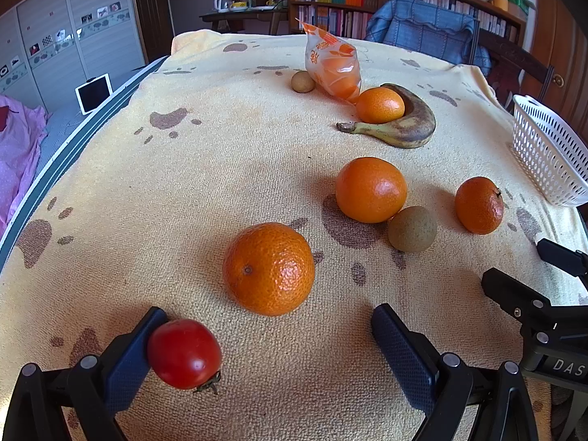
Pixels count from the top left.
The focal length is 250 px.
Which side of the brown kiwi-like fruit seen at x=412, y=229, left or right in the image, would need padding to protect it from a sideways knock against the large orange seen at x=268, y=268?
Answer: Left.
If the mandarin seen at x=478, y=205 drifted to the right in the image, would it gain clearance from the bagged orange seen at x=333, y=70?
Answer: Yes.
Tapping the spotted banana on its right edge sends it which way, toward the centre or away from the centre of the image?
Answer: Toward the centre.
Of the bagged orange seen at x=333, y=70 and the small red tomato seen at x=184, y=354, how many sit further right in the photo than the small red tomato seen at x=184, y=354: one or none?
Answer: One.
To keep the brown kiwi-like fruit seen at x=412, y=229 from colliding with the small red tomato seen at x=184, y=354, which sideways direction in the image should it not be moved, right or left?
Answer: Left.
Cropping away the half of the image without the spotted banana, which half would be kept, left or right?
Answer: Right.
